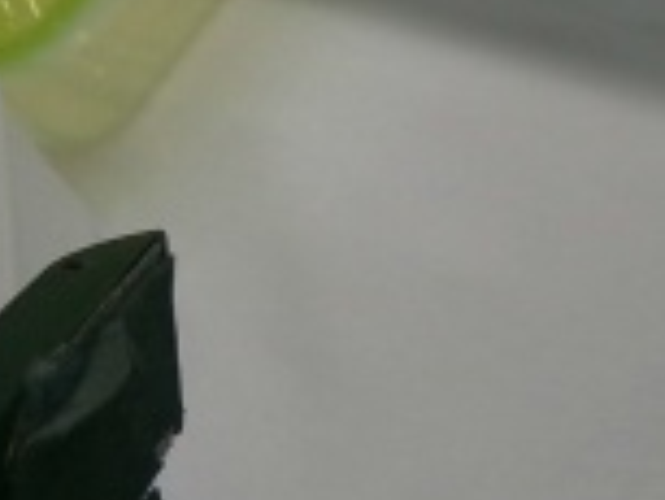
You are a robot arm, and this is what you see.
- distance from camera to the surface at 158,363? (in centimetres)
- Maybe 9.2 centimeters.
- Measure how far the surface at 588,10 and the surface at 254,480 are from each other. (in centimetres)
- Around 14.7 centimeters.
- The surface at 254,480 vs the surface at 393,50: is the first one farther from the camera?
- no
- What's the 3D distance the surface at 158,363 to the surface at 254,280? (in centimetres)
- Around 14.0 centimeters, point to point.
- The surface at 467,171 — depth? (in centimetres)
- Roughly 23.1 centimeters.
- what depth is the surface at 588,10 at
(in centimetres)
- Its depth is about 24.6 centimeters.
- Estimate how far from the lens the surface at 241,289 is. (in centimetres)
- Approximately 23.2 centimeters.
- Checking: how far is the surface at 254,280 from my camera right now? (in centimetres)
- 23.2 centimeters or so.
